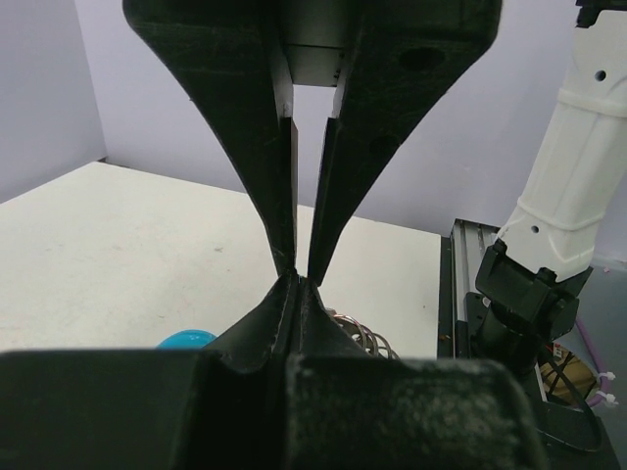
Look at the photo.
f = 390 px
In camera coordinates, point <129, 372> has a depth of 3.3 cm.
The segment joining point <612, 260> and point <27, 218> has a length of 93.9 cm.
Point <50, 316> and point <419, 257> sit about 49.4 cm from each other.
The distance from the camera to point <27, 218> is 59.4 cm.
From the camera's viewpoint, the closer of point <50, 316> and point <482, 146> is point <50, 316>.
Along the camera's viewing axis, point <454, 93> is 58.2 cm out.
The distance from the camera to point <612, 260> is 62.3 cm.
